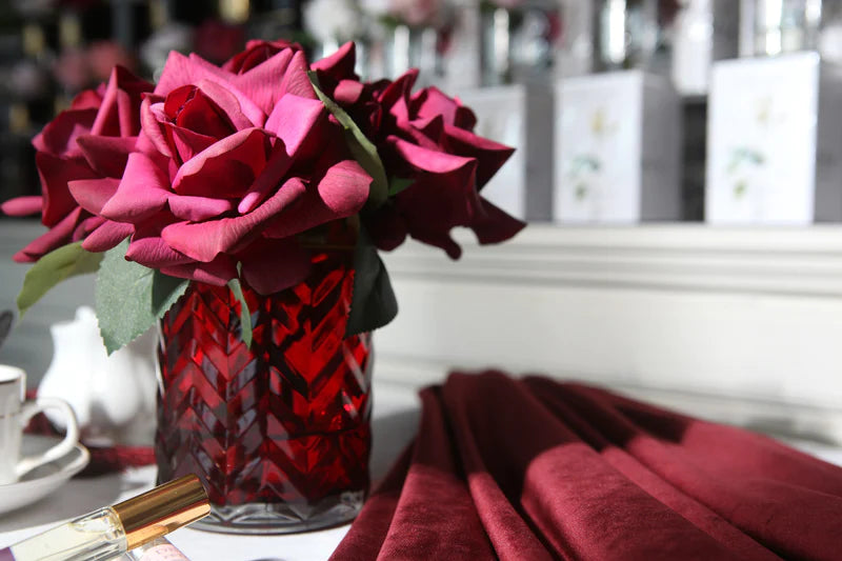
### Do you think the red glass vase near (267, 403) or the spot at pixel (112, 392) is closer to the camera?
the red glass vase near (267, 403)

### please estimate depth for the spot at pixel (199, 307)
Measure in inches.
21.2 in

### How far is the gold perfume cap near (162, 509) to the pink rose bloom near (234, 174) (inches)?
5.6 in

